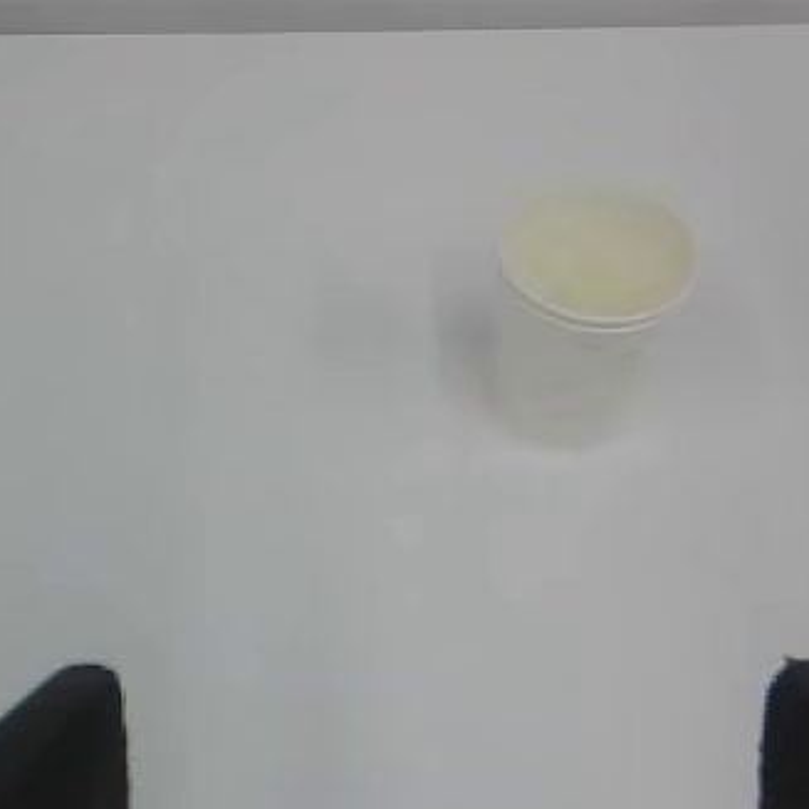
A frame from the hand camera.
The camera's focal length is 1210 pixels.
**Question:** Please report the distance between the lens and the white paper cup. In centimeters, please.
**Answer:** 46.2

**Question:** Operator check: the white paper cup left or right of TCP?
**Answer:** right

